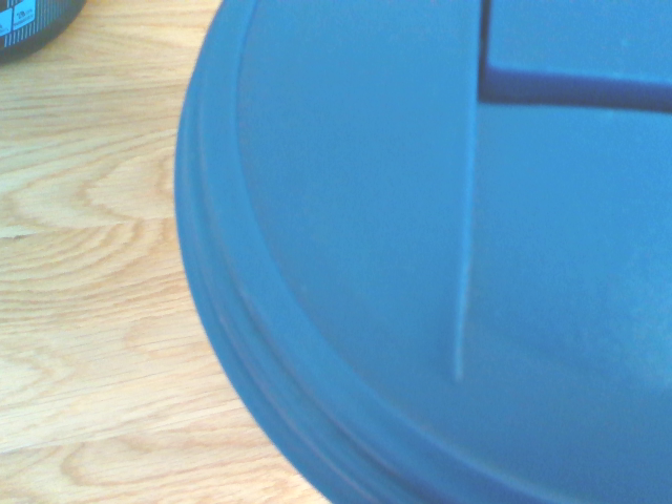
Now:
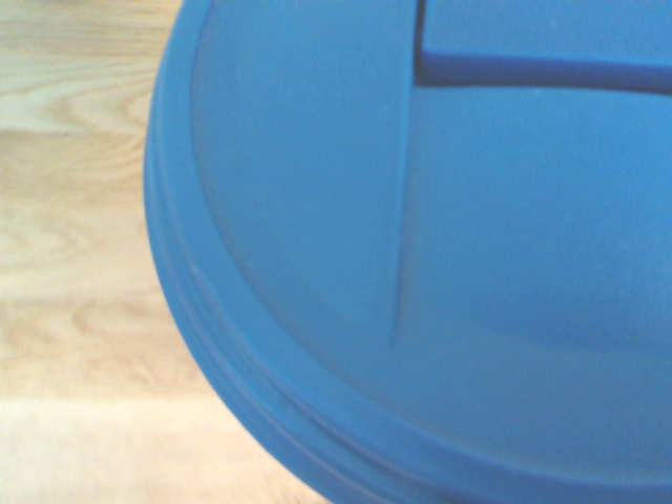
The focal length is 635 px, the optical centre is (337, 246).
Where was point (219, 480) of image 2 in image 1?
out of view
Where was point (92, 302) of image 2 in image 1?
[82, 444]
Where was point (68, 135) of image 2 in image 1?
[23, 238]
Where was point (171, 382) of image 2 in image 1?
out of view
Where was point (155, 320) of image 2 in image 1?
[162, 454]
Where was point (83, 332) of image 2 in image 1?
[76, 483]
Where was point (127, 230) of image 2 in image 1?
[111, 345]
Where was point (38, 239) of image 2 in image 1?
[4, 373]
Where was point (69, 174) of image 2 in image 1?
[31, 286]
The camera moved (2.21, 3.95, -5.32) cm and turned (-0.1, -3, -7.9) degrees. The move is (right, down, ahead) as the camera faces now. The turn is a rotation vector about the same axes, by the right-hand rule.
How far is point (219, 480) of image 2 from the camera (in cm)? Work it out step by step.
Same point in image 1: out of view, so can't triangulate
Depth by eye ≈ 30.0 cm
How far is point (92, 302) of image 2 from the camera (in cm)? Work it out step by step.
Same point in image 1: (82, 444)
Lens distortion: small
Corrected for the turn = (82, 444) rotated by (0.1, 3, 7.9) degrees = (96, 405)
Shift in y = 405 - 302 = 103 px
Pixels from centre = 405 - 246 = 159 px
Depth = (focal length × move down - pixels from centre × move ahead) / shift = (635 × 3.95 - 159 × (-5.32)) / 103 = (2508.25 - (-845.88)) / 103 = 3354.13 / 103 = 32.6 cm
